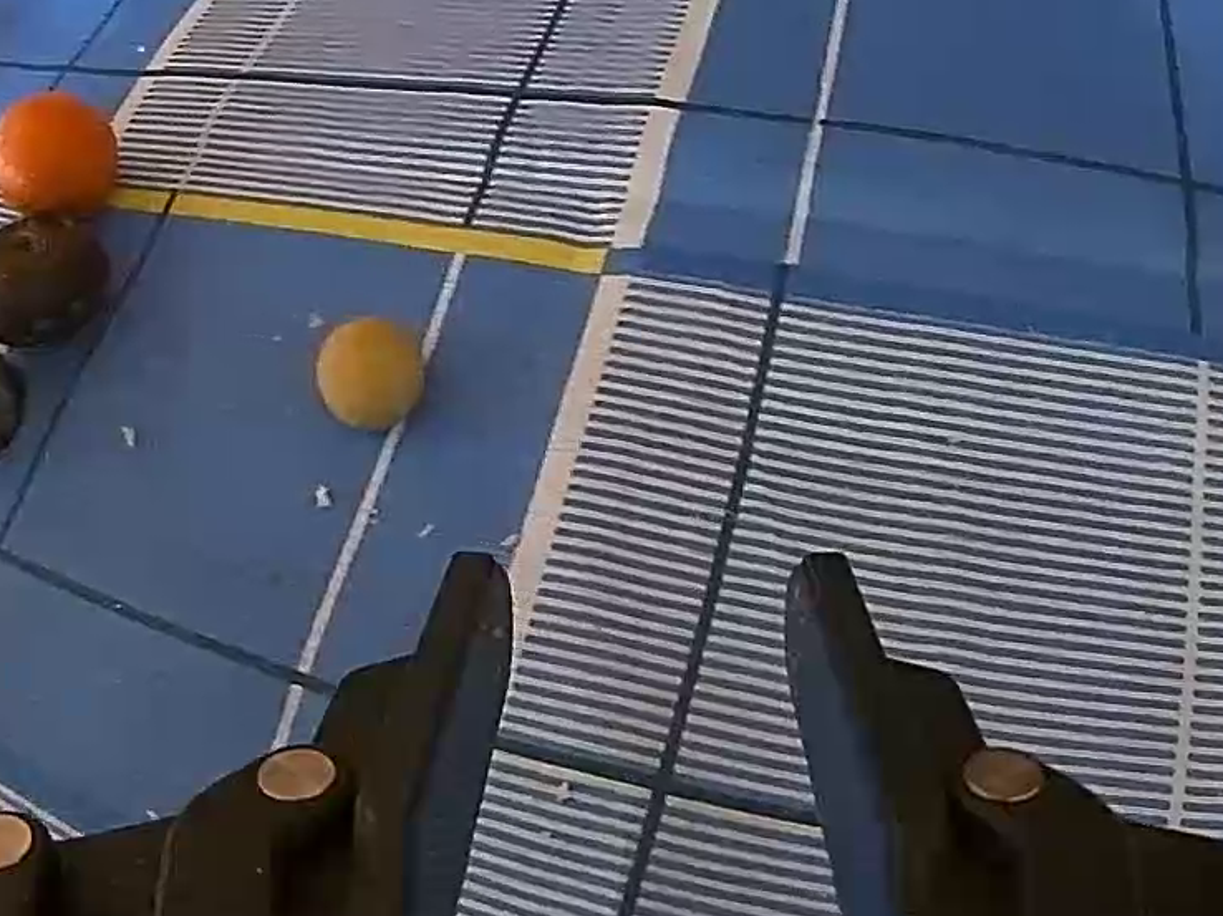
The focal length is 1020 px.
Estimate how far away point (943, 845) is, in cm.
7.4
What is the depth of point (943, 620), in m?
0.182
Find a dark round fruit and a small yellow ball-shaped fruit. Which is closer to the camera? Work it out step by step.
Dark round fruit: pixel (37, 277), depth ≈ 23.3 cm
Small yellow ball-shaped fruit: pixel (368, 358), depth ≈ 21.2 cm
Comparison: 21.2 < 23.3
Closer: small yellow ball-shaped fruit
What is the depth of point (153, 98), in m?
0.293
